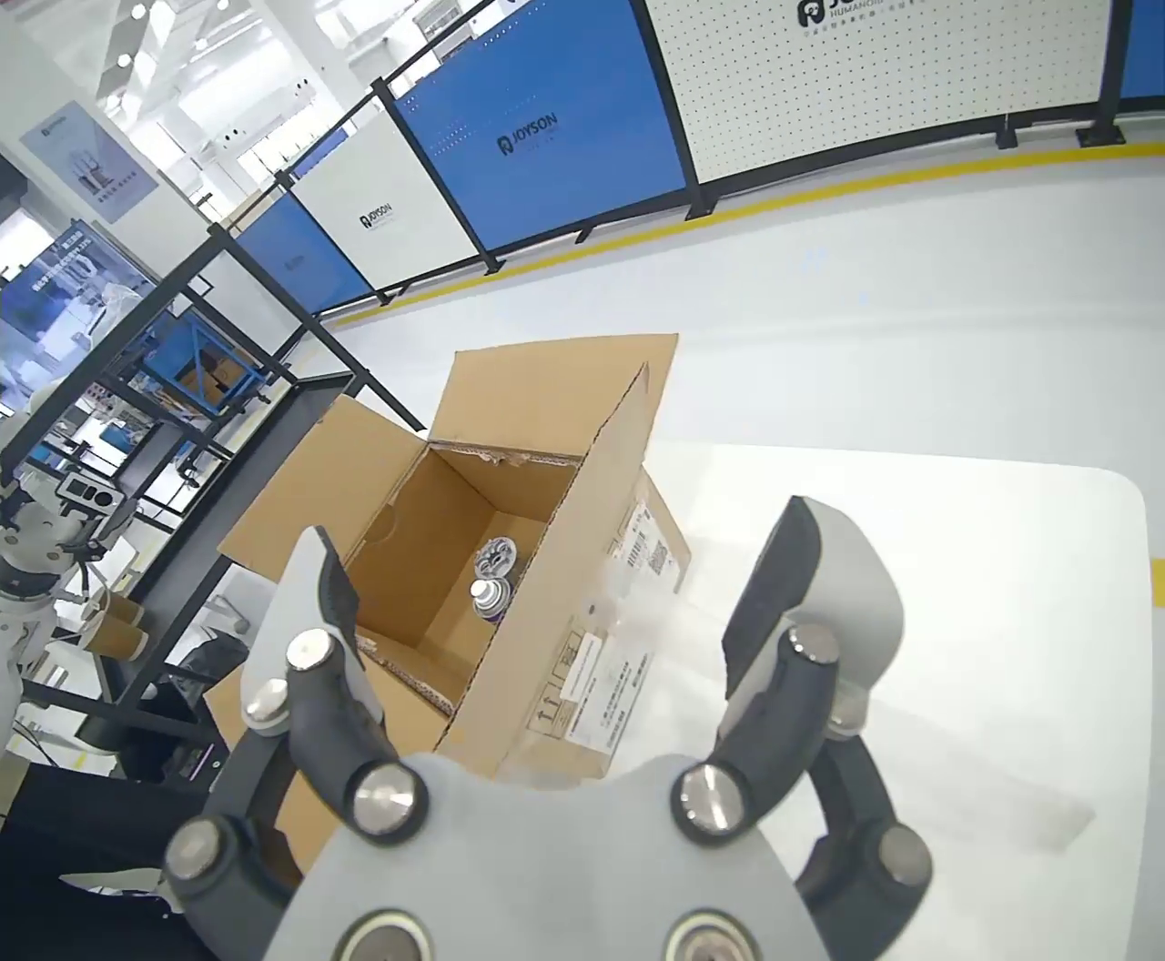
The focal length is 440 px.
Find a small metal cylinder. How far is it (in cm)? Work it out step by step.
Location: (491, 595)
Edge pixels: (491, 578), (491, 622)
Span in the image = 622 - 578 = 44 px
Physical span ~ 4.2 cm
Depth = focal length * physical span / span in the image = 440 * 4.2 / 44 = 42.0 cm
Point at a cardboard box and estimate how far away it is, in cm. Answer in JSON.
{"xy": [535, 445], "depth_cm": 42.1}
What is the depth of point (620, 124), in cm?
186.7
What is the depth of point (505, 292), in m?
2.57
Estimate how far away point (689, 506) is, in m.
0.49
